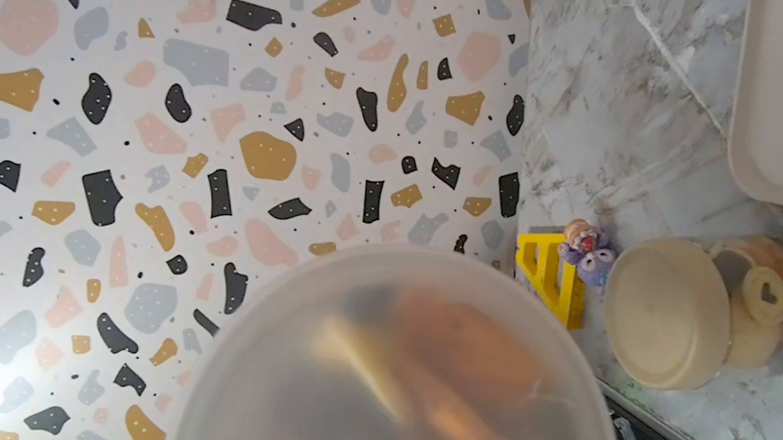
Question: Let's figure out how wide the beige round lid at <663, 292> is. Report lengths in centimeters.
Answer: 7.6 cm

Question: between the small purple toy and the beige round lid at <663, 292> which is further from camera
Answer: The small purple toy

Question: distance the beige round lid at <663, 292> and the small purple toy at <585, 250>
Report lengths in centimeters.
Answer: 21.4 cm

